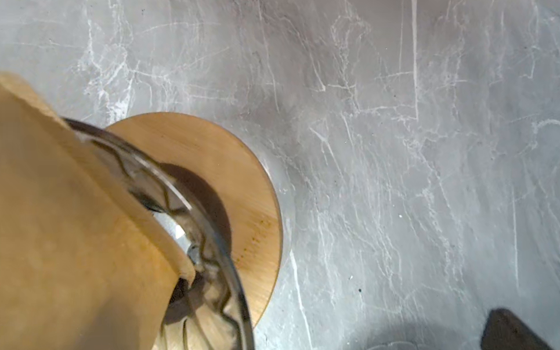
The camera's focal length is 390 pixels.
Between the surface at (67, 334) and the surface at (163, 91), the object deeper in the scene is the surface at (163, 91).
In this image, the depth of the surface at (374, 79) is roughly 27.4 centimeters.
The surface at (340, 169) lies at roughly 28.0 centimeters from the camera.
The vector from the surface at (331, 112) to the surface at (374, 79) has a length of 3.8 centimeters.
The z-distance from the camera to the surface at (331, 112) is 27.8 centimeters.
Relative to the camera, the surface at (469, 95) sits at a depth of 26.8 centimeters.
